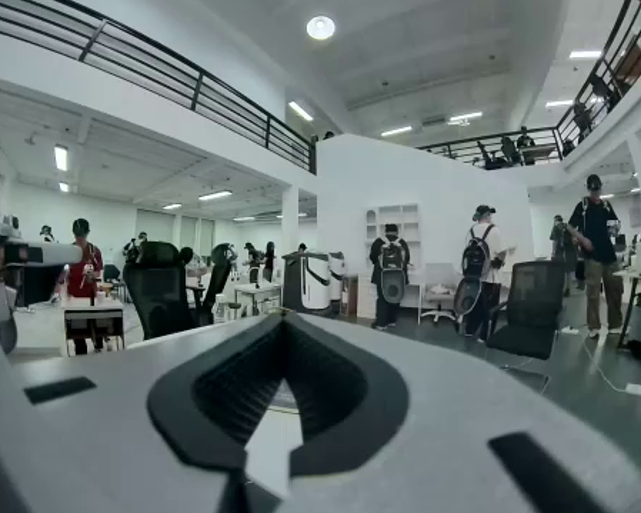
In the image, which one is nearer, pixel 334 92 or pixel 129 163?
pixel 129 163

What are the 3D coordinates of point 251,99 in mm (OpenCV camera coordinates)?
(-1232, -2943, 3196)

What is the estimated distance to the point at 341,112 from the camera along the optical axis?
6122 mm

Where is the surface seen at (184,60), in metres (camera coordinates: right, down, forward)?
(-1.843, -2.683, 1.809)

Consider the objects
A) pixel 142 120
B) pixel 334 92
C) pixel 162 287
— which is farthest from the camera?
pixel 334 92

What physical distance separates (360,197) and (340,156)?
110.5 centimetres

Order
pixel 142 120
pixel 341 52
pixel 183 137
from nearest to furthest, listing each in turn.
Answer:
pixel 142 120 → pixel 183 137 → pixel 341 52

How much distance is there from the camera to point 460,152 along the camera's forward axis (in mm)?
5098

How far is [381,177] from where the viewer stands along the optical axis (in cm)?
395.4

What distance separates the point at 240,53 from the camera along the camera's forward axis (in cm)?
274.7

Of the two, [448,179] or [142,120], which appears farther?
[448,179]

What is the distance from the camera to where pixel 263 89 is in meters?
3.42

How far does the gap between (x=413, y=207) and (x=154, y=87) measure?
441.3 centimetres

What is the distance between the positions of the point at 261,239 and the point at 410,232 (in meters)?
5.01

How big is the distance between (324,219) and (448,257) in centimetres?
250.5

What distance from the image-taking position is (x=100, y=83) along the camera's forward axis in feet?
3.22

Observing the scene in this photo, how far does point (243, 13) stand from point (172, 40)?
70.65 inches

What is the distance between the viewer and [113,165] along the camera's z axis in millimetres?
2665

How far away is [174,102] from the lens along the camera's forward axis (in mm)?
1759

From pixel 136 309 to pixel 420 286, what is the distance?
11.510 feet

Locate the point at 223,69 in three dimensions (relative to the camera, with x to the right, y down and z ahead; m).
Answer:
(-1.588, -3.161, 2.520)

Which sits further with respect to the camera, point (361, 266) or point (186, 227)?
point (186, 227)

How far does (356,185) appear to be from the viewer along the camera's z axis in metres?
4.22
